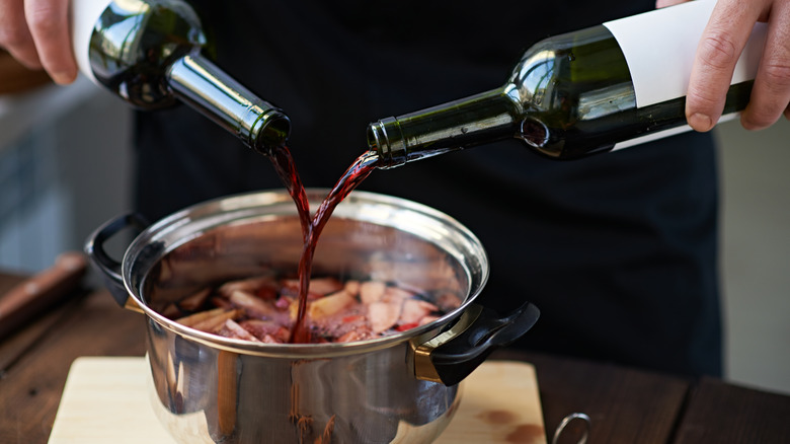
1 centimetre: is the bottle neck located at (445, 127) wider than that? (yes/no)

Yes

Width across the bottle mouth located at (387, 143), please. A rough figure will do. Say it as you would aloud.

Three centimetres

What is the maximum extent of the bottle neck located at (445, 127)? A rough figure will do. Say it as you would aloud.

Nine centimetres

What is the length of the red wine stream located at (315, 220) at its widest or tallest, whichever is longer? A rough figure will do. Say it as you would aloud.

Twelve centimetres

Report the longest visible dimension of the pot rim. A rough figure will do. Say it as you would aloud.

Twenty-three centimetres

Could you tell me how far apart the bottle mouth located at (387, 143) and the black pot handle located at (479, 341) really are? A rough figure will do. Say it as you would aloud.

Twelve centimetres

